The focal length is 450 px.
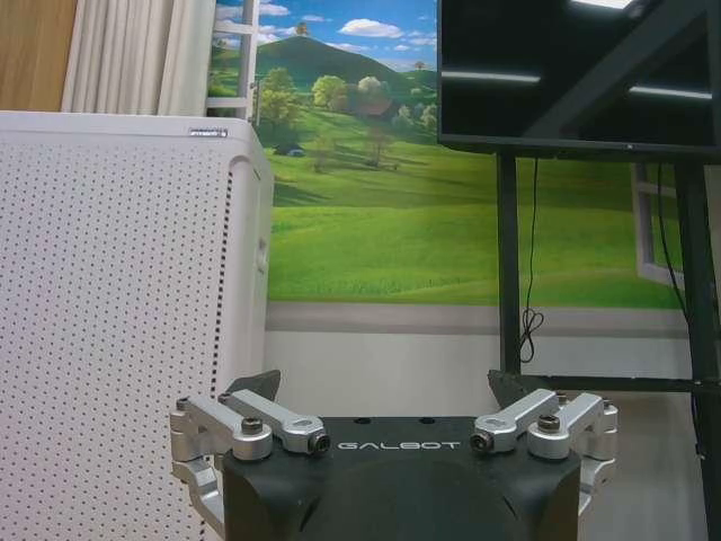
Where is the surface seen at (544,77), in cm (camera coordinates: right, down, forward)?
(45.7, -49.7, 110.2)

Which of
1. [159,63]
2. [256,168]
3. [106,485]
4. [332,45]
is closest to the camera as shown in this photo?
[106,485]

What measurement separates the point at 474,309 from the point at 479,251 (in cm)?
16.9

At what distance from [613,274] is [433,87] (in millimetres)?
781

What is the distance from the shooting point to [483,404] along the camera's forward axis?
4.041 ft

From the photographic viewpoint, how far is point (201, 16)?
130.5 centimetres

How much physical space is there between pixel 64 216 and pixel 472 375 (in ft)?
3.378

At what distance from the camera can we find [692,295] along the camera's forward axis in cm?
117.2

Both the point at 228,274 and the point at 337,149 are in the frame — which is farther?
the point at 337,149

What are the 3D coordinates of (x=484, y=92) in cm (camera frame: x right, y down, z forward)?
(30.4, -45.1, 108.9)

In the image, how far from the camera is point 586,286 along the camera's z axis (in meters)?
1.281

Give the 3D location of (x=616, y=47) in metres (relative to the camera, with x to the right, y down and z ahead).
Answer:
(0.648, -0.580, 1.119)

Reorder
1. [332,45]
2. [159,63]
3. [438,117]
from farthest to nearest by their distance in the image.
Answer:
1. [332,45]
2. [159,63]
3. [438,117]

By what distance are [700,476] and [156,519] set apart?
4.454ft

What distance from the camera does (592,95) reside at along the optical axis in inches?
43.35

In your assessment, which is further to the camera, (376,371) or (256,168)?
(376,371)

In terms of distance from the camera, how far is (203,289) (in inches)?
29.72

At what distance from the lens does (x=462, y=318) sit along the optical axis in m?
1.268

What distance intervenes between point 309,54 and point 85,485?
1275 millimetres

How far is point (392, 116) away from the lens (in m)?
1.364

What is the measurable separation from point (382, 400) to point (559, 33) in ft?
3.499

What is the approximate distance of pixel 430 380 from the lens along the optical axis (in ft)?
4.074

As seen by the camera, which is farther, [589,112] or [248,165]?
[589,112]
